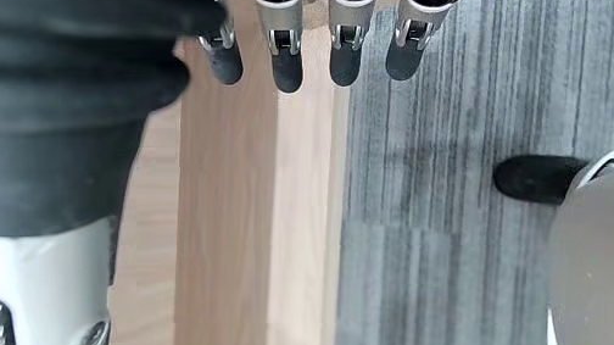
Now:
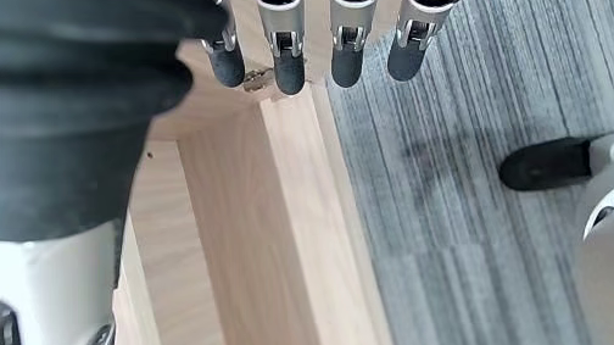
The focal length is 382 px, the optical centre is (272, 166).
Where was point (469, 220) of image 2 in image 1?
[448, 210]
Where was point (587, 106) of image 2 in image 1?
[602, 133]
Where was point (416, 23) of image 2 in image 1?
on the gripper
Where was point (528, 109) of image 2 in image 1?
[544, 118]
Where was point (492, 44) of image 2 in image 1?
[534, 40]
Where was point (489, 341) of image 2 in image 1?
[426, 326]
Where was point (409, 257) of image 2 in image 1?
[380, 228]
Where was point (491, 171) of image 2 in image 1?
[487, 168]
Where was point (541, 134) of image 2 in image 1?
[547, 147]
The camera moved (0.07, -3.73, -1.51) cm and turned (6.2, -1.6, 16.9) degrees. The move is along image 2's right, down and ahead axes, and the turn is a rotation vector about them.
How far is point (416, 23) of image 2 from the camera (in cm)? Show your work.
Match in image 1: it moves with the camera, so can't triangulate
Depth ≈ 13.5 cm
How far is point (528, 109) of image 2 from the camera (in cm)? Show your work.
Match in image 1: (544, 118)
Lens distortion: small
Without the rotation = (544, 118) rotated by (-6.2, 1.6, -16.9) degrees = (535, 80)
Shift in y = 80 − 109 = -29 px
Pixels from centre = 80 − 166 = -86 px
Depth = (focal length × move down − pixels from centre × move ahead) ÷ shift = (382 × (-3.73) − (-86) × (-1.51)) ÷ (-29) = (-1424.86 − 129.86) ÷ (-29) = -1554.72 ÷ (-29) = 53.6 cm
